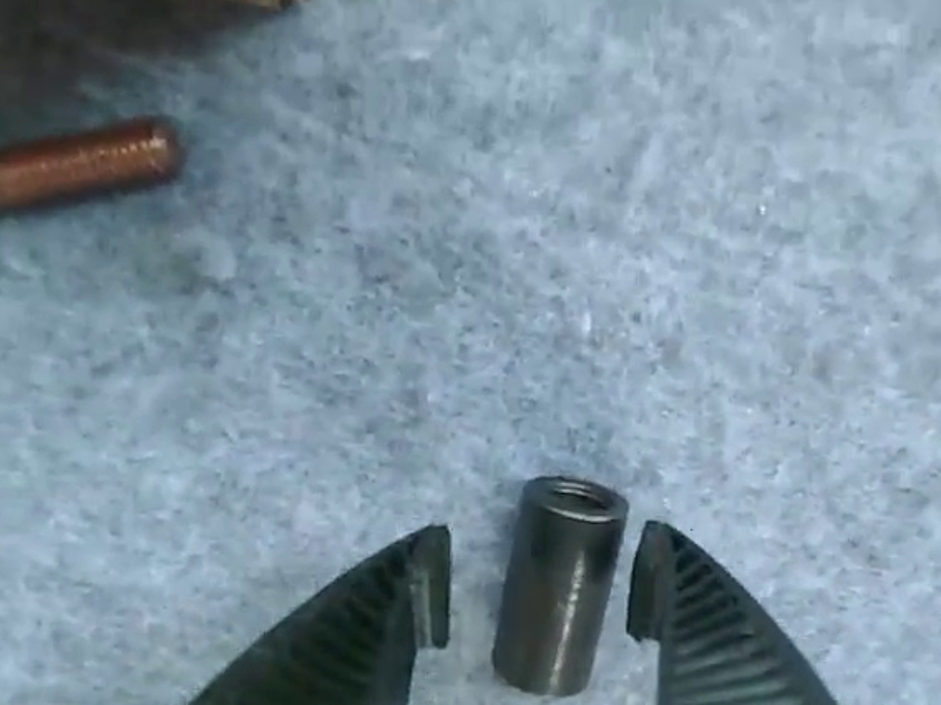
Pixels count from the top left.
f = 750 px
Input: Say the depth of the sleeve. Roughly is fine.
Output: 11 centimetres
Input: Quick one: is the sleeve under 4 centimetres wide? (Y/N)
Output: Y
